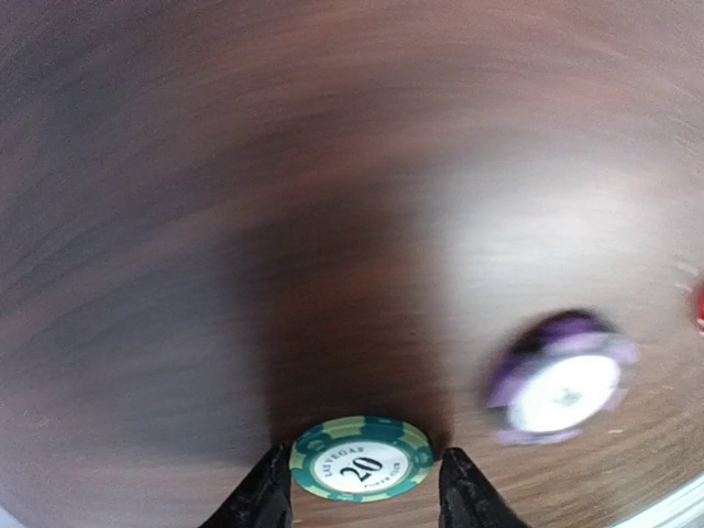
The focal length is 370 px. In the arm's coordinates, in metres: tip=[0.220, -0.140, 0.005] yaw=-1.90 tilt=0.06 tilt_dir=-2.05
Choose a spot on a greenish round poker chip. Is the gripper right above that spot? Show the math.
Greenish round poker chip: pixel (353, 459)
Spot straight below the gripper: (365, 466)
Error right in the image: about -0.003 m
Error up in the image: about 0.009 m
Image right, in the arm's axes = (cos(yaw), sin(yaw)) = (cos(-1.90), sin(-1.90)) = (-0.323, -0.946)
Image up, in the arm's axes = (-sin(yaw), cos(yaw)) = (0.946, -0.323)
Move = error right * image right + error up * image up = -0.003 * (-0.323, -0.946) + 0.009 * (0.946, -0.323) = (0.009, 0.000) m
New position = tip + move = (0.220, -0.140) + (0.009, 0.000) = (0.229, -0.140) m
Distance to move = sqrt(0.009^2 + 0.000^2) = 0.009 m
Lined up (within 0.02 m)? 0.009 < 0.02, so yes
